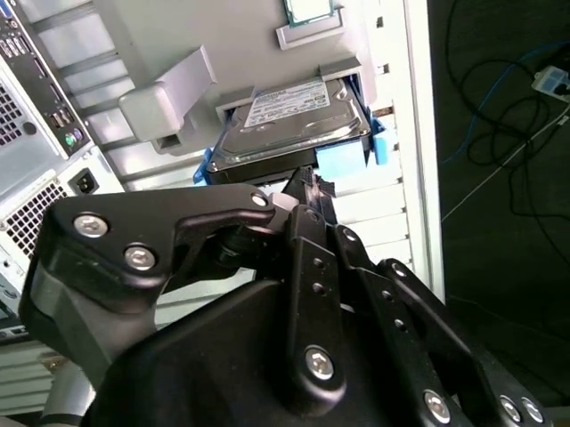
**Question:** How far into the scene is the disk at (295, 124), counting from the camera? A rough figure will do.
**Answer:** Approx. 22cm.

**Question:** Can you tell how far pixel (555, 155) is from the camera? A rough figure will do.
**Answer:** Approx. 121cm.

**Question:** Not the pixel distance, the real one: how far is the disk at (295, 124) from pixel (54, 39)? A rough figure will do.
**Answer:** Approx. 25cm.

**Question:** Camera-to-pixel (143, 158) range? A rough figure will do.
**Answer:** Approx. 38cm.

**Question:** is pixel (54, 39) behind pixel (310, 371) depth-wise
True or false?
**Answer:** True.

**Question:** What's the depth to pixel (177, 73)? A rough figure will do.
**Answer:** Approx. 24cm.

**Question:** What's the z-distance of pixel (232, 298) from the camera? A rough figure will do.
**Answer:** Approx. 8cm.

